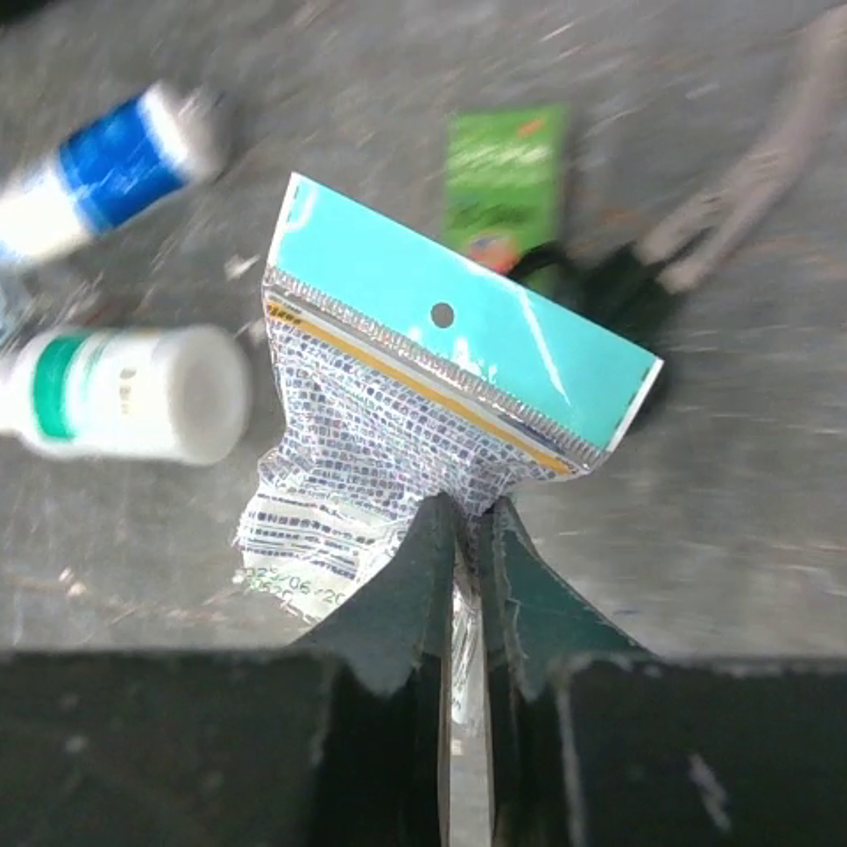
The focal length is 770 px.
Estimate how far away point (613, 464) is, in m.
0.238
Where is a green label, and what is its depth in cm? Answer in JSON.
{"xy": [53, 369], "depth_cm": 24.6}
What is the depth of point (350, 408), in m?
0.151
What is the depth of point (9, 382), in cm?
25.3
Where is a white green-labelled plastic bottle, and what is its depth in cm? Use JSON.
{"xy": [104, 392], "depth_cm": 23.8}
